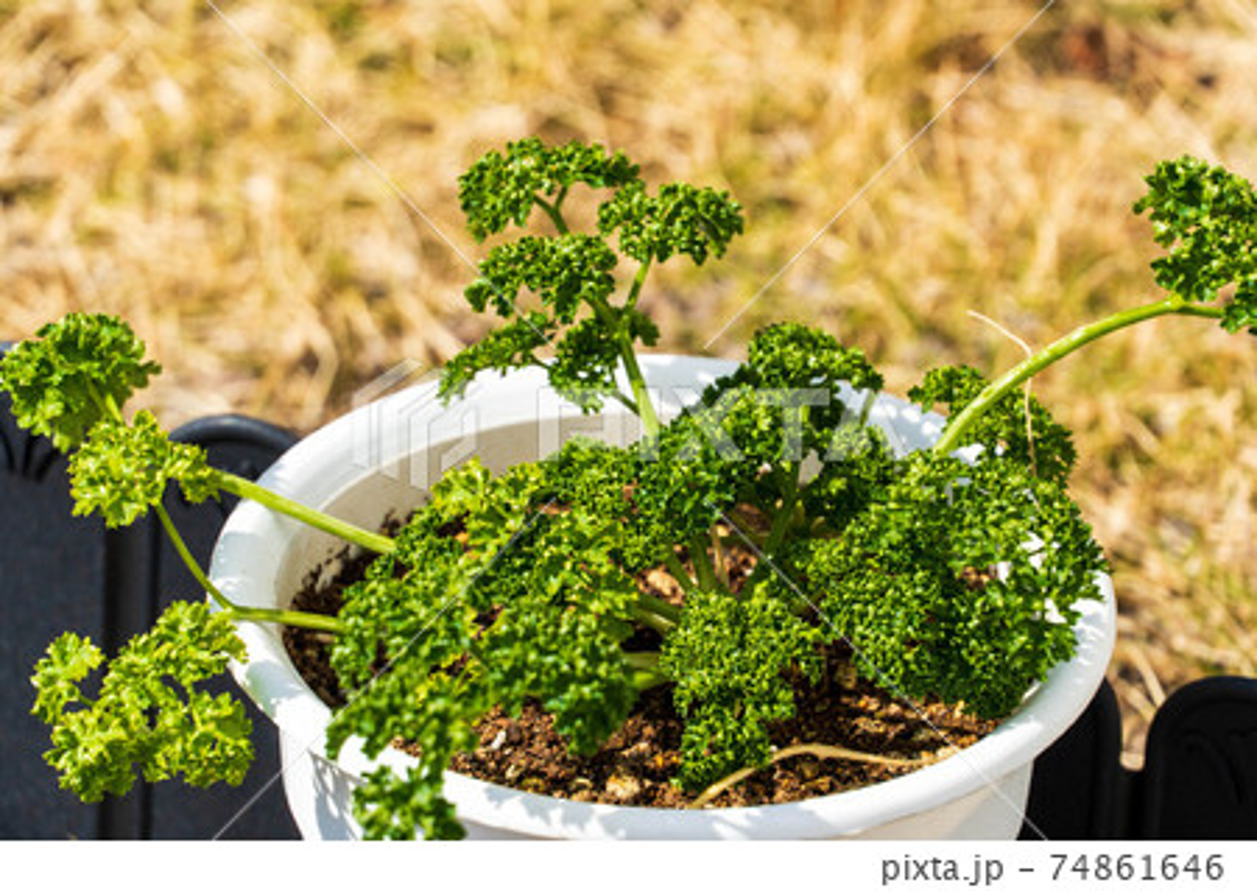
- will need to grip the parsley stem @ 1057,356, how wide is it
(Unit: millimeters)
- 4 mm
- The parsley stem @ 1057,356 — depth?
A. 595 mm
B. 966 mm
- A. 595 mm
